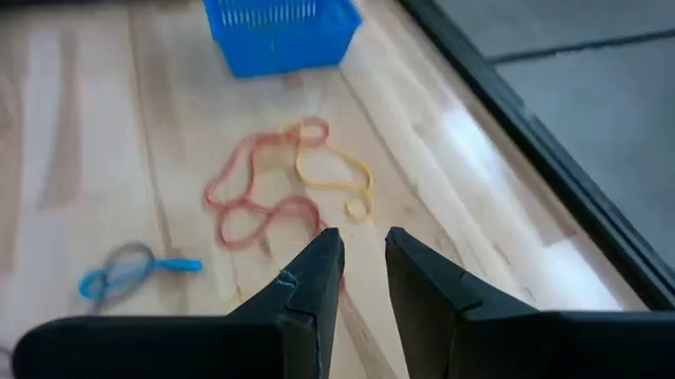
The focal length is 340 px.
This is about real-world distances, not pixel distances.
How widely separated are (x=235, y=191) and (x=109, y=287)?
0.12 m

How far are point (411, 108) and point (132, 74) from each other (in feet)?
0.98

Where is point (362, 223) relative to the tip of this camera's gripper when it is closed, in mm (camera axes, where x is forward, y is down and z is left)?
(183, 13, -12)

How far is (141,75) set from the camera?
35.8 cm

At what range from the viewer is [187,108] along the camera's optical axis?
13.38 inches

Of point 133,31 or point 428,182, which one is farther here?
point 133,31

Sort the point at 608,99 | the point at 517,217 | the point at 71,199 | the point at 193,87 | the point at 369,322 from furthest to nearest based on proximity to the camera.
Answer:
the point at 608,99 > the point at 193,87 > the point at 517,217 > the point at 71,199 > the point at 369,322

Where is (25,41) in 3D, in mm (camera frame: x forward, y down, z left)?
(367, -157, 334)

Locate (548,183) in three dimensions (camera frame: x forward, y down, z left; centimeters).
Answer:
(33.8, -0.3, -21.1)

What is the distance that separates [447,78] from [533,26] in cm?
212.2

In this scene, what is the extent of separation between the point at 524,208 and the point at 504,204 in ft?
0.06

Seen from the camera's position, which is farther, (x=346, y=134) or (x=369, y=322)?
(x=346, y=134)

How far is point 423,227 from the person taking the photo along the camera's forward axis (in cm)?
29.7

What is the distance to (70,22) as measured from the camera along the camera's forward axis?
1.284ft

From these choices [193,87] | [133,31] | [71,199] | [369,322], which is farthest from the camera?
[133,31]

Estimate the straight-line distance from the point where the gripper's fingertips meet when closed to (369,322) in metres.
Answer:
0.16

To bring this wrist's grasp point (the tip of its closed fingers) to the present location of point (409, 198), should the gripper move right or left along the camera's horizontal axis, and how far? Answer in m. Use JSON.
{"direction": "right", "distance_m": 0.056}

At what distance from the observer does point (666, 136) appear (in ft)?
5.45

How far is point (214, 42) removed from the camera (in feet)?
1.31

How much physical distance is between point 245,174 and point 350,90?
0.510 feet

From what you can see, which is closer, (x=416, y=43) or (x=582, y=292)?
(x=582, y=292)

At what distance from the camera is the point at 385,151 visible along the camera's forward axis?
0.34 m

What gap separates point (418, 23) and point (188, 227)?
1.286 feet

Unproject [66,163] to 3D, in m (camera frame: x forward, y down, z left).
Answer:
(0.292, -0.020, 0.231)

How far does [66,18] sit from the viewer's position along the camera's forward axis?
1.293 ft

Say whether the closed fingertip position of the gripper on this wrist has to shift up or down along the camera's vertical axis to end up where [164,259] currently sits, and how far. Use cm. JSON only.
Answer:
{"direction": "down", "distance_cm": 3.5}

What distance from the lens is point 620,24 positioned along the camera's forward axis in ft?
7.14
